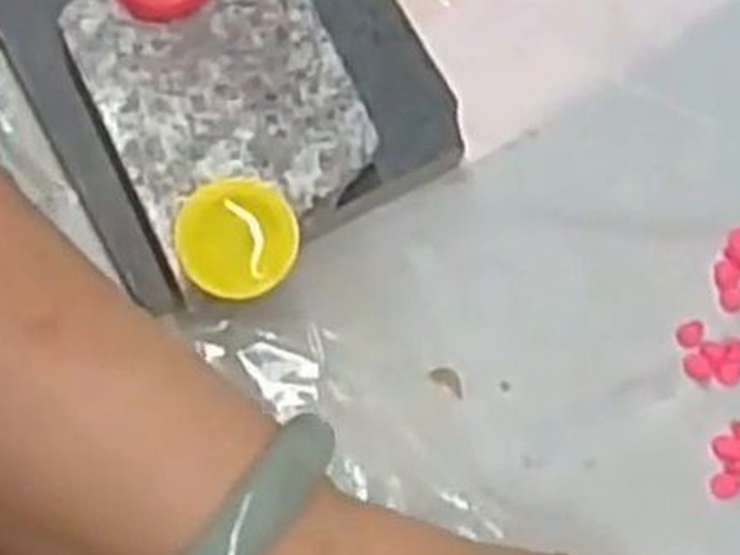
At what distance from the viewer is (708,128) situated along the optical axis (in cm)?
37.8

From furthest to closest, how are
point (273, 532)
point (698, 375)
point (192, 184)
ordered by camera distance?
point (698, 375), point (192, 184), point (273, 532)

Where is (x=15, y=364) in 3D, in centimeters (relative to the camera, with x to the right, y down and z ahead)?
(-6.7, 1.6, 24.6)

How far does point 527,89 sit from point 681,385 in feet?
0.301

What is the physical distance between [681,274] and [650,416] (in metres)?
0.041

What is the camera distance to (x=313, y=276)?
349mm

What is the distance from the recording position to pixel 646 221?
36.7 centimetres

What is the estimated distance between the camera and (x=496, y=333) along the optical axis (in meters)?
0.352

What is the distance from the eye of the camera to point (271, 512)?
250 mm

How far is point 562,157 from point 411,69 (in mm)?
50

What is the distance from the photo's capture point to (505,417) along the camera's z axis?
0.345 m

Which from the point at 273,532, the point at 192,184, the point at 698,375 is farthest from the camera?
the point at 698,375

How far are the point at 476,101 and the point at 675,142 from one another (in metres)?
0.057

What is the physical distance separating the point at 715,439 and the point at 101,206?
17.1 centimetres

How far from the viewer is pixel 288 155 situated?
0.321 metres

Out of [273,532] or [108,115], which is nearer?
[273,532]

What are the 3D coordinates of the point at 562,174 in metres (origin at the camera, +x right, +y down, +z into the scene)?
(0.053, -0.029, 0.367)

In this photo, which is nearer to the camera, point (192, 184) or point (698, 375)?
point (192, 184)

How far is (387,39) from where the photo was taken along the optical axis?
354 millimetres

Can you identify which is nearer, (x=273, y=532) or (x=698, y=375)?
(x=273, y=532)

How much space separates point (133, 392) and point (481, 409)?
0.118m

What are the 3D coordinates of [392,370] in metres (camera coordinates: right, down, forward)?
(0.006, 0.024, 0.345)

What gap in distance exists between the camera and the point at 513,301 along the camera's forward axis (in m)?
0.356
